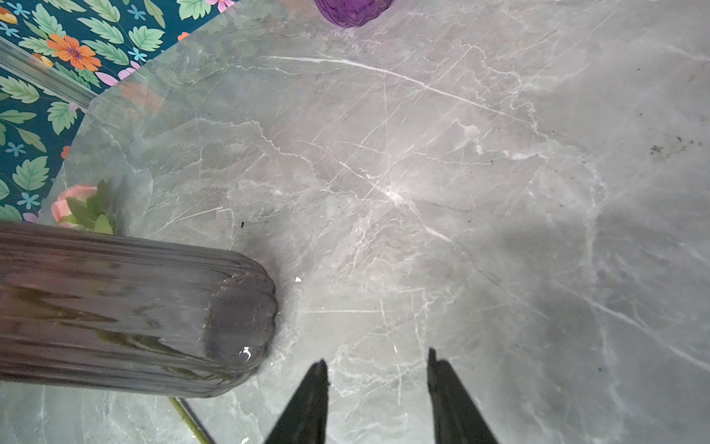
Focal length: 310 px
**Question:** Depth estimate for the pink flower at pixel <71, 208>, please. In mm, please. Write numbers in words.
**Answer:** Four hundred sixty-five millimetres.

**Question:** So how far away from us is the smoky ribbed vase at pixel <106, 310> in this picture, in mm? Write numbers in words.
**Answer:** One hundred ninety-two millimetres.

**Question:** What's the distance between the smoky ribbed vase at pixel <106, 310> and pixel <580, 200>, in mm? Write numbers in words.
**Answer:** Two hundred eighty-one millimetres.

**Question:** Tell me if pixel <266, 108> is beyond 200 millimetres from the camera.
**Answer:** Yes.

